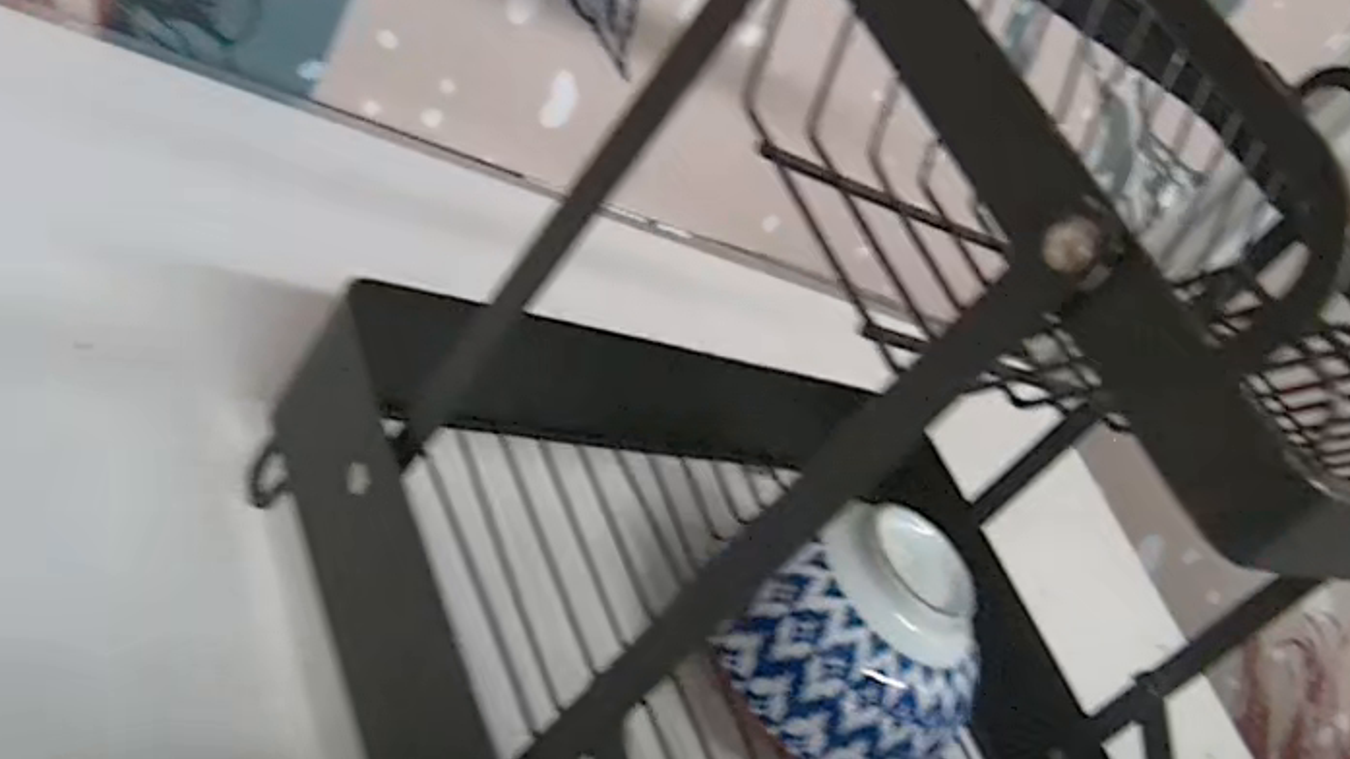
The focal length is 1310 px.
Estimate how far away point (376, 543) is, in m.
0.34
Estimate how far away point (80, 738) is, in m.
0.32
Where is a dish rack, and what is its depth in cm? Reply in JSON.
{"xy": [1019, 262], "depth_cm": 21.9}
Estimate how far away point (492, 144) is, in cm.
63.8
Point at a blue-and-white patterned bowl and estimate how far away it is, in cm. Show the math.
Location: (851, 641)
Endpoints: (781, 750), (966, 565)
Apparent size = √((966 − 781)² + (750 − 565)²) = 262 px
True size ≈ 9.3 cm
Distance = focal length × true size ÷ apparent size = 1310 × 9.3 ÷ 262 = 46.5 cm
